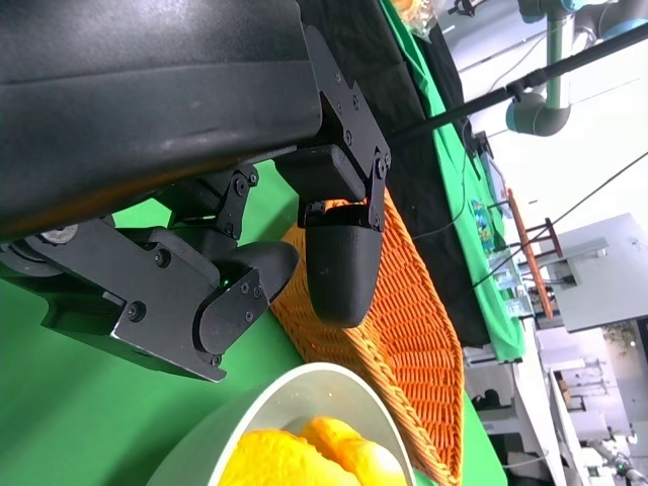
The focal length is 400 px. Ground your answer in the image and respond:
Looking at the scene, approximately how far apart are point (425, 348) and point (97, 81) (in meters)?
0.480

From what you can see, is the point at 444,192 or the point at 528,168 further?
the point at 528,168

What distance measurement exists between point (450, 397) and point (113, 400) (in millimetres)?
353

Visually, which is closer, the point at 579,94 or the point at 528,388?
the point at 528,388

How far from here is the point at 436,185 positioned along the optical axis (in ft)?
2.762

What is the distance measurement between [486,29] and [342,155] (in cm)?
161.5

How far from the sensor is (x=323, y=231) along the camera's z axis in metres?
0.128

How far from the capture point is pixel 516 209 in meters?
1.168

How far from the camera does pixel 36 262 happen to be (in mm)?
66

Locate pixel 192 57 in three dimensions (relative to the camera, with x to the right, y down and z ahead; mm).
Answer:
(-21, -29, 60)

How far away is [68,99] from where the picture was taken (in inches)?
1.87

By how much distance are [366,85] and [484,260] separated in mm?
475

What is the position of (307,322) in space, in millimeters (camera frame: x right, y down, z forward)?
(-19, 63, 316)

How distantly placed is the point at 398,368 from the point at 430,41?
83.4cm

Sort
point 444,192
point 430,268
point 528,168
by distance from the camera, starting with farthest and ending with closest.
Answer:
point 528,168, point 430,268, point 444,192

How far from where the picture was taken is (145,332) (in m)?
0.080

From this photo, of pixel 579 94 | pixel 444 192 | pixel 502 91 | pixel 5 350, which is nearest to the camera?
pixel 5 350

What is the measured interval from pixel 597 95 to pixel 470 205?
1252 mm

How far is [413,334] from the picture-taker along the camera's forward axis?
479mm

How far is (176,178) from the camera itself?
0.063m

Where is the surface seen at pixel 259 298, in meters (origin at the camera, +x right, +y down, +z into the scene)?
(-0.020, 0.016, 0.114)

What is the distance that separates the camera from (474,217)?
0.942 m
